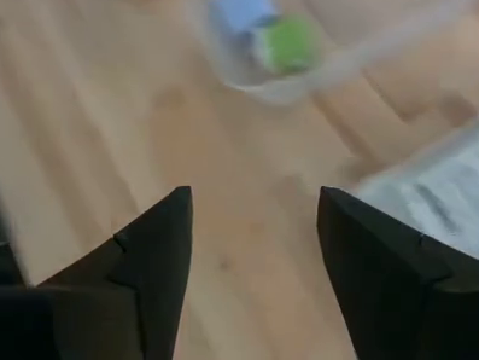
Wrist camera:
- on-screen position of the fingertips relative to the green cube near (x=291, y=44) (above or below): below
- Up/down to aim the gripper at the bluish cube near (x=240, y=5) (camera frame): up
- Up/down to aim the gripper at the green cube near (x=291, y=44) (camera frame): up
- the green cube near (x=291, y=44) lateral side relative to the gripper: right
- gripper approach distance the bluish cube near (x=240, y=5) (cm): 24.6
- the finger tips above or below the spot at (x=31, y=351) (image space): above
